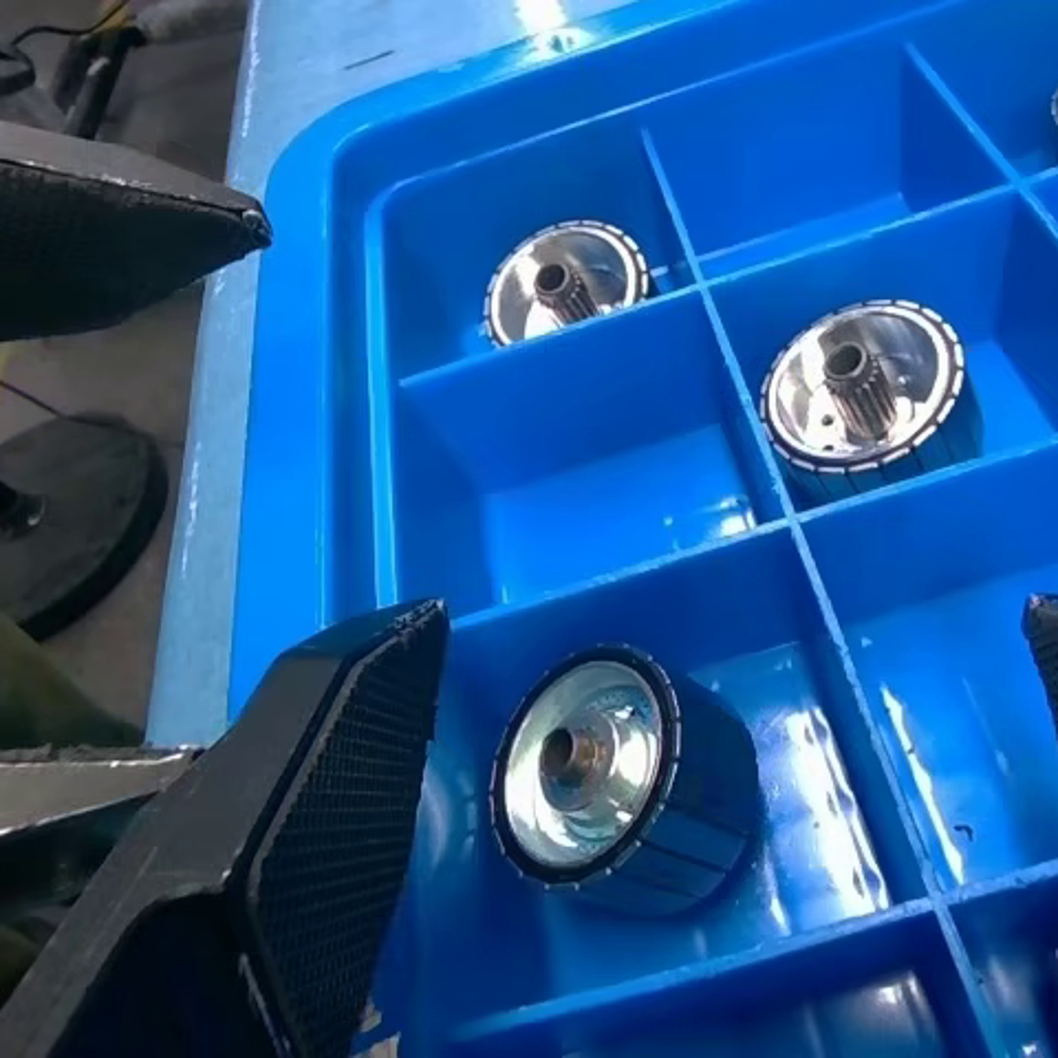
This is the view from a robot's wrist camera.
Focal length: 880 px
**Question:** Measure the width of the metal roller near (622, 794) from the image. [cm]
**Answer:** 3.7 centimetres

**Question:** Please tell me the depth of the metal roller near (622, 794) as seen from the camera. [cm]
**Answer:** 11.6 centimetres

